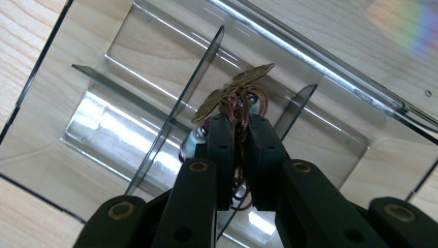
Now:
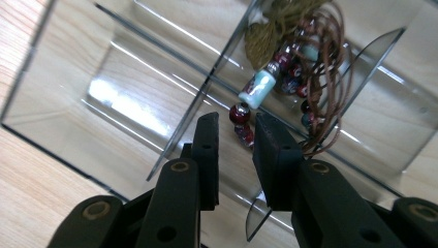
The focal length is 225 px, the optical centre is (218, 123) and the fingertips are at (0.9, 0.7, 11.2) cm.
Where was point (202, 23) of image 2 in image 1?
[165, 73]
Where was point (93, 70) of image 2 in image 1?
[71, 112]
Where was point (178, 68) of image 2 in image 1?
[143, 111]
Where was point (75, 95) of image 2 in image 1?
[56, 134]
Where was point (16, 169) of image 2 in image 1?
out of view
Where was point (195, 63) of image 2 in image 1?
[158, 108]
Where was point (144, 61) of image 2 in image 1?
[114, 105]
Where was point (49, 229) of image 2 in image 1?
out of view
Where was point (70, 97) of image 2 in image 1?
[51, 136]
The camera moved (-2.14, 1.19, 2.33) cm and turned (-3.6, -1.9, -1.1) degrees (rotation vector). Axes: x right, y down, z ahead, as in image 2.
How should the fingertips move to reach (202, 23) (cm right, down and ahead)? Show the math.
Same point in image 1: (165, 73)
Lens distortion: small
Without the rotation = (165, 73) rotated by (3.6, 1.9, 1.1) degrees = (173, 57)
Parallax in y = 57 - 23 = 34 px
Pixels from centre = 57 - 123 = -66 px
Depth = (focal length * move down - pixels from centre * move ahead) / parallax = (225 * 1.19 - (-66) * 2.33) / 34 = (267.75 - (-153.78)) / 34 = 421.53 / 34 = 12.4 cm
Right of the camera = (x - centre x) * depth / focal length = (202 - 218) * 12.4 / 225 = -0.9 cm
Down from the camera = (y - centre y) * depth / focal length = (23 - 123) * 12.4 / 225 = -5.5 cm
From the fingertips = (right, down, depth) - fingertips = (-0.9, -5.5, 12.4) - (0.9, 0.7, 11.2) = (-1.8, -6.2, 1.2) cm
Would closing now pinch that exact spot? no
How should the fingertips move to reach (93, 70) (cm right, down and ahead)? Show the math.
Same point in image 1: (71, 112)
Lens distortion: small
Without the rotation = (71, 112) rotated by (3.6, 1.9, 1.1) degrees = (81, 95)
Parallax in y = 95 - 70 = 25 px
Pixels from centre = 95 - 123 = -28 px
Depth = (focal length * move down - pixels from centre * move ahead) / parallax = (225 * 1.19 - (-28) * 2.33) / 25 = (267.75 - (-65.24)) / 25 = 332.99 / 25 = 13.3 cm
Right of the camera = (x - centre x) * depth / focal length = (93 - 218) * 13.3 / 225 = -7.4 cm
Down from the camera = (y - centre y) * depth / focal length = (70 - 123) * 13.3 / 225 = -3.1 cm
From the fingertips = (right, down, depth) - fingertips = (-7.4, -3.1, 13.3) - (0.9, 0.7, 11.2) = (-8.3, -3.8, 2.1) cm
Would closing now pinch that exact spot? no
